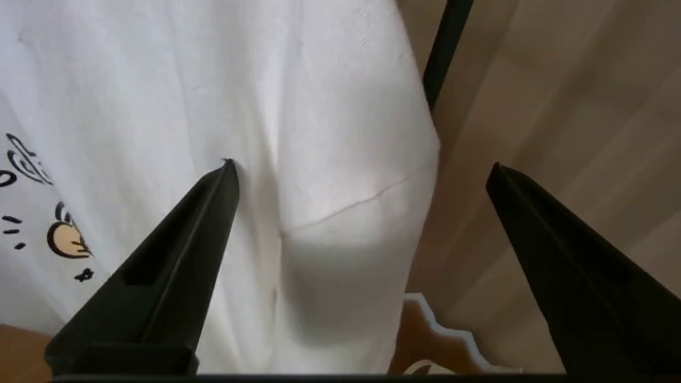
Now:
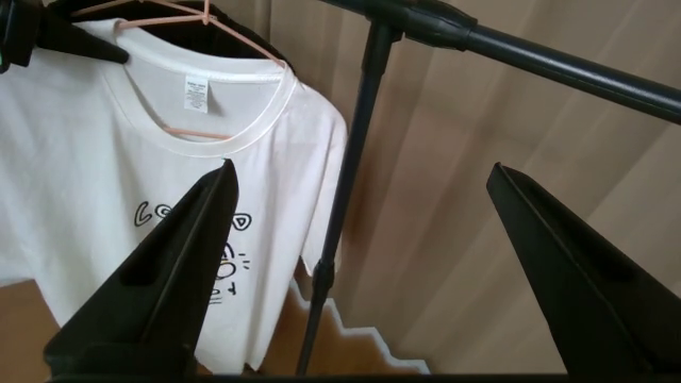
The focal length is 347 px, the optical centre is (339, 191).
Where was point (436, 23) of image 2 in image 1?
out of view
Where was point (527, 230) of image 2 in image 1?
on the gripper
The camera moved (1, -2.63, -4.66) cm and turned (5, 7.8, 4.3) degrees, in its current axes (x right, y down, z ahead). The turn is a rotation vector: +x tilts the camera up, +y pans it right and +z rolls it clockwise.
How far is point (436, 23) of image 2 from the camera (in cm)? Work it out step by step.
Match in image 1: out of view, so can't triangulate
Depth ≈ 25.5 cm
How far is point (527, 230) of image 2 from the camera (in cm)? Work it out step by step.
Match in image 1: it moves with the camera, so can't triangulate
Depth ≈ 12.4 cm
